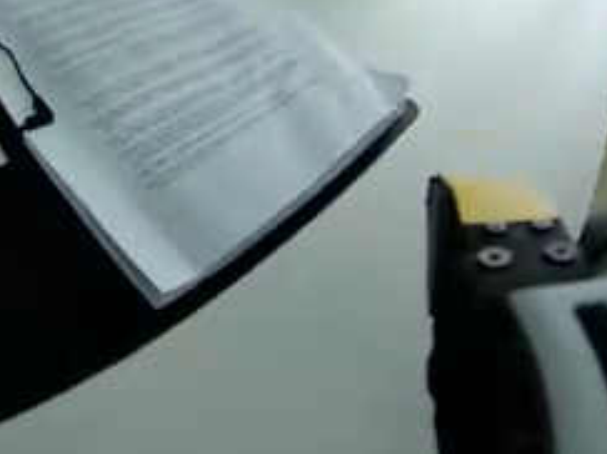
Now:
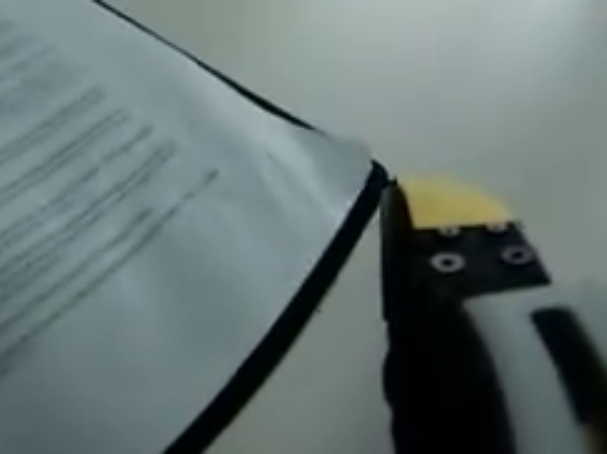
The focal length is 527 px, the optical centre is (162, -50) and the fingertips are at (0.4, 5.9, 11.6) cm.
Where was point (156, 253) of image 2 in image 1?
[287, 110]
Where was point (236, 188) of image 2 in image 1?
[333, 87]
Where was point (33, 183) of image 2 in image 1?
[216, 69]
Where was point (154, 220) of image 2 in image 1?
[287, 94]
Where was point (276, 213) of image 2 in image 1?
[354, 103]
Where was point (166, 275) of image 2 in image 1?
[293, 122]
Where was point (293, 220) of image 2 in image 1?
[364, 108]
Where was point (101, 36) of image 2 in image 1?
out of view
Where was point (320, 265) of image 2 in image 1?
[377, 139]
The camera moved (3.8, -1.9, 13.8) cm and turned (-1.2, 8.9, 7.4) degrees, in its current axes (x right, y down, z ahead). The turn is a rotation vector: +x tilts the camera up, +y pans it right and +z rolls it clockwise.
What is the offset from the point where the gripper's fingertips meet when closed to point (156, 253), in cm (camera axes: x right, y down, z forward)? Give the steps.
Match in image 1: (287, 110)
Lens distortion: too large to triangulate
Estimated depth ≈ 14.8 cm
Right of the camera ≈ -0.2 cm
Down from the camera ≈ 9.7 cm
From the fingertips = (right, down, depth) - fingertips = (-0.2, 9.7, 14.8) - (0.4, 5.9, 11.6) = (-0.6, 3.8, 3.2) cm
Would closing now pinch that exact spot? no
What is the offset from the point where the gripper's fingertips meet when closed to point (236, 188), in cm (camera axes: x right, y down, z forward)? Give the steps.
Match in image 1: (333, 87)
Lens distortion: noticeable, but triangulation still works here
With the camera's turn undone = (333, 87) rotated by (1.2, -8.9, -7.4) degrees = (260, 53)
Shift in y = 53 - 188 = -135 px
Pixels from centre = 53 - (-50) = 103 px
Depth = (focal length * move down - pixels from centre * move ahead) / shift = (527 * (-1.9) - 103 * 13.8) / (-135) = (-1001.3 - 1421.4) / (-135) = -2422.7 / (-135) = 17.9 cm
Right of the camera ≈ 2.7 cm
Down from the camera ≈ 8.8 cm
From the fingertips = (right, down, depth) - fingertips = (2.7, 8.8, 17.9) - (0.4, 5.9, 11.6) = (2.3, 2.9, 6.3) cm
Would closing now pinch that exact spot? no
